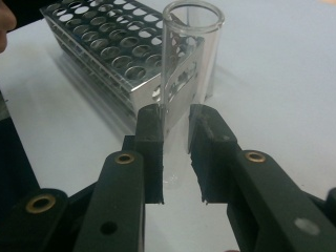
Q1. Under 0.73 m from the camera, the spot at pixel [28, 102]?
A1. Yes.

Q2. Under 0.1 m from the camera, the spot at pixel [270, 164]?
A2. Yes.

Q3. Under 0.2 m from the camera, the spot at pixel [171, 163]?
A3. Yes.

Q4. Under 0.2 m from the camera, the spot at pixel [301, 55]?
A4. No.

Q5. Under 0.03 m from the camera, the spot at pixel [136, 159]?
A5. No.

